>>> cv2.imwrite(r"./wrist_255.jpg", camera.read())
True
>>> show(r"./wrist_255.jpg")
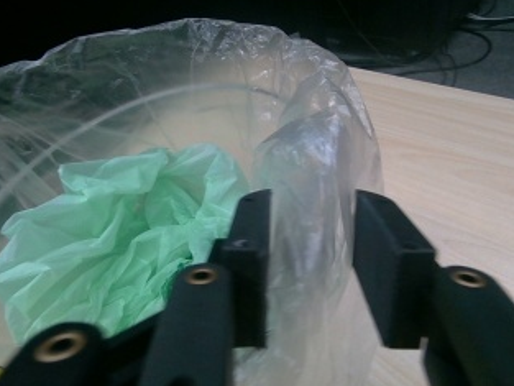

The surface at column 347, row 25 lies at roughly 146.0cm from the camera.
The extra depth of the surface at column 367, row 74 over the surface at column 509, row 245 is 18.3cm.
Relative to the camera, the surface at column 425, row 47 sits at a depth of 148.7cm.
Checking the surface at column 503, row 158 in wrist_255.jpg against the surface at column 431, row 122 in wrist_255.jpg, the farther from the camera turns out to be the surface at column 431, row 122 in wrist_255.jpg.
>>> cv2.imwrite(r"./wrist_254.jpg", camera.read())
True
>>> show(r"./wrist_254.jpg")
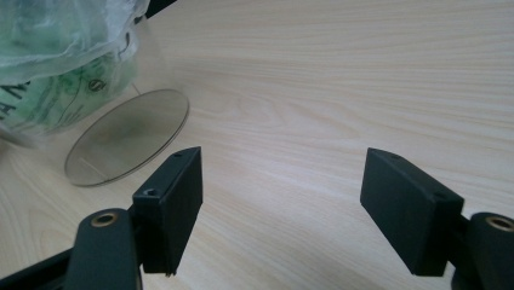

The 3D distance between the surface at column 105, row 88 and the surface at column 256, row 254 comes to 17.0cm.
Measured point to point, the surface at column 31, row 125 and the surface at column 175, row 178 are 18.9cm apart.
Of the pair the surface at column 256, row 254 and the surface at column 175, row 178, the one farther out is the surface at column 256, row 254.
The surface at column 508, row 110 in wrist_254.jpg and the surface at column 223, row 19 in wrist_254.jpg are 39.6cm apart.
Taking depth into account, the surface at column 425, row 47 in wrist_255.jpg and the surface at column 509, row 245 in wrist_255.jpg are 151.3cm apart.
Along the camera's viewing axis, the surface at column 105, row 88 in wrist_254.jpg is 20.5cm out.
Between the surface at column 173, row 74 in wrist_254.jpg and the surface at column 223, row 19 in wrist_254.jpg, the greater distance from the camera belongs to the surface at column 223, row 19 in wrist_254.jpg.
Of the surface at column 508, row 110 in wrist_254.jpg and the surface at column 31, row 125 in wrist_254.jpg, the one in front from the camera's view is the surface at column 508, row 110 in wrist_254.jpg.
